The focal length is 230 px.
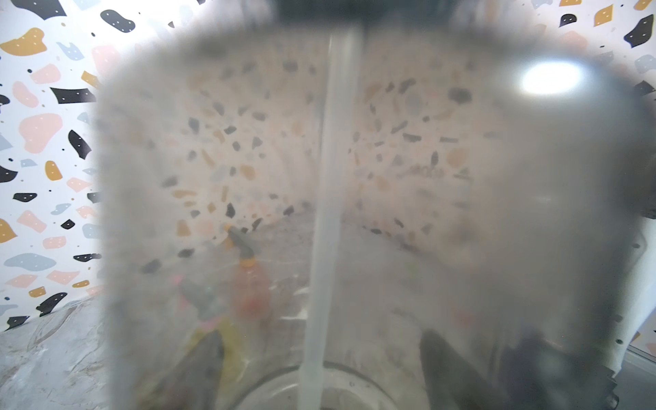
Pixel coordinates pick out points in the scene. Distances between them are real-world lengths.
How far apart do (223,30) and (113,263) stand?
22.59 inches

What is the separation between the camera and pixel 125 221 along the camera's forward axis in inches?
20.90

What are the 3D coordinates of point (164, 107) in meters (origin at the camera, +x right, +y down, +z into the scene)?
(-0.360, -0.225, 0.517)

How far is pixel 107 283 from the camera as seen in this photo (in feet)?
1.755

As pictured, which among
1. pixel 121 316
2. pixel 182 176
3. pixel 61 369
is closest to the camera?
pixel 61 369

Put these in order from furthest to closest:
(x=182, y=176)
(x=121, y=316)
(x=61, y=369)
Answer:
(x=182, y=176), (x=121, y=316), (x=61, y=369)

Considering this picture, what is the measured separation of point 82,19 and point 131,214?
1.135 ft

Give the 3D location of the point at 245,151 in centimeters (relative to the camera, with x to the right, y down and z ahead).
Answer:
(-21.3, -15.8, 62.1)

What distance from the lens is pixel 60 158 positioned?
0.426 m

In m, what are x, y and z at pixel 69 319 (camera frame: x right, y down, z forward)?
(-0.514, 0.198, 0.460)

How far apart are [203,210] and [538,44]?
0.911 meters

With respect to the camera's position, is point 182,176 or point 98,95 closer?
point 98,95

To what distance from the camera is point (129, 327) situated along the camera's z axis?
0.467 meters

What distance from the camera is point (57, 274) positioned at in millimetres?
475

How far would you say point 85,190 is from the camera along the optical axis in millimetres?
465

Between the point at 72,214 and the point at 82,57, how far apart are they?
27.7cm

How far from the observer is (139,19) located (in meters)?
0.442

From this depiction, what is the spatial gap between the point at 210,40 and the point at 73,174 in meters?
0.389

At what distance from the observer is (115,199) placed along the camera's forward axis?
19.96 inches

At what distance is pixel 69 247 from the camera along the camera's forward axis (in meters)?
0.476

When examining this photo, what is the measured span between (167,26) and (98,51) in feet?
0.441

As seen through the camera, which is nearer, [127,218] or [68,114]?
[68,114]

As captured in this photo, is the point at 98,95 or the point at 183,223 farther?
the point at 183,223
